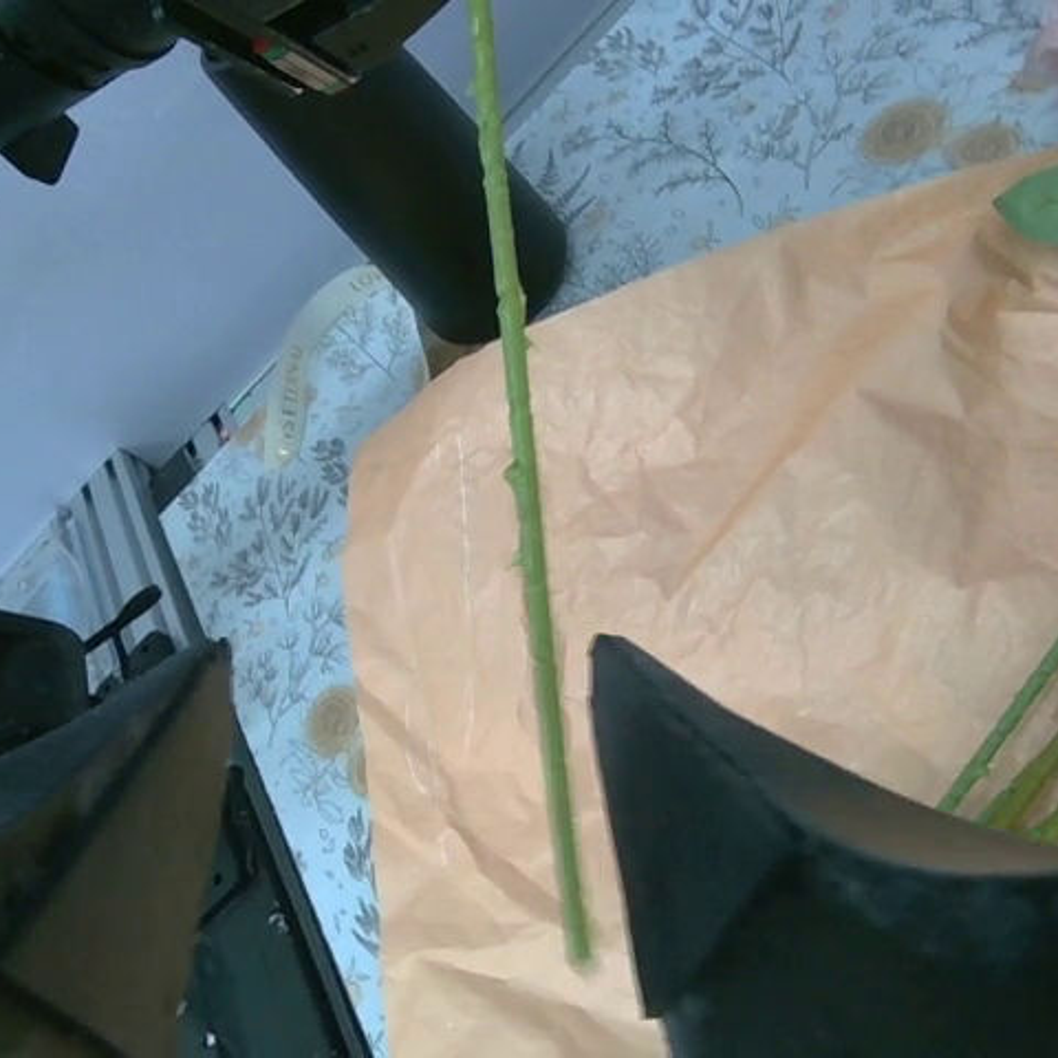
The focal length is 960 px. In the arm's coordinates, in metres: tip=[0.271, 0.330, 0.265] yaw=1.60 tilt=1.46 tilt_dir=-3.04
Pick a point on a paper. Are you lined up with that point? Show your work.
Paper: at (829, 408)
Spot straight below the gripper: (854, 909)
Offset right in the image ~ 0.040 m (measured in the arm's xy plane; from this camera angle, the point appears left of the landing spot)
Offset up in the image ~ 0.184 m
Image right, in the arm's axes = (cos(yaw), sin(yaw)) = (cos(1.60), sin(1.60)) = (-0.029, 1.000)
Image up, in the arm's axes = (-sin(yaw), cos(yaw)) = (-1.000, -0.029)
Move = offset right * image right + offset up * image up = 0.040 * (-0.029, 1.000) + 0.184 * (-1.000, -0.029) = (-0.185, 0.035) m
Goal = tip + move = (0.271, 0.330) + (-0.185, 0.035) = (0.086, 0.365) m
Distance to move = sqrt((-0.185)**2 + 0.035**2) = 0.188 m
Lined up (within 0.02 m)? 0.188 >= 0.02, so no
